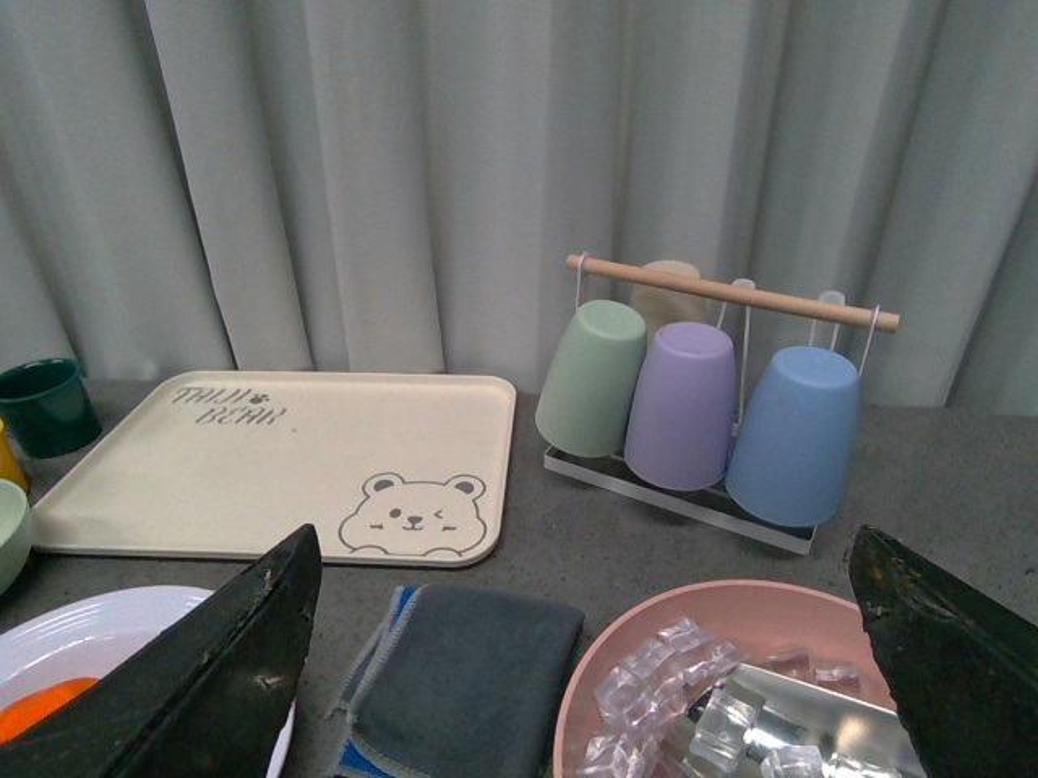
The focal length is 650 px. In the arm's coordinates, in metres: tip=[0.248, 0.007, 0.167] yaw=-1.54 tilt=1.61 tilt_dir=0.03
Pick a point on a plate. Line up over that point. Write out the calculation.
Plate: at (85, 639)
Spot straight below the gripper: below the image
Gap right in the image ≈ -0.284 m
Gap up in the image ≈ 0.201 m
Image right, in the arm's axes = (cos(yaw), sin(yaw)) = (cos(-1.54), sin(-1.54)) = (0.031, -1.000)
Image up, in the arm's axes = (-sin(yaw), cos(yaw)) = (1.000, 0.031)
Move = gap right × image right + gap up × image up = -0.284 × (0.031, -1.000) + 0.201 × (1.000, 0.031) = (0.192, 0.290) m
Target = tip + move = (0.248, 0.007) + (0.192, 0.290) = (0.440, 0.297) m
Length of the move = √(0.192² + 0.290²) = 0.348 m
Lined up to begin with (within 0.02 m)? 0.348 ≥ 0.02, so no
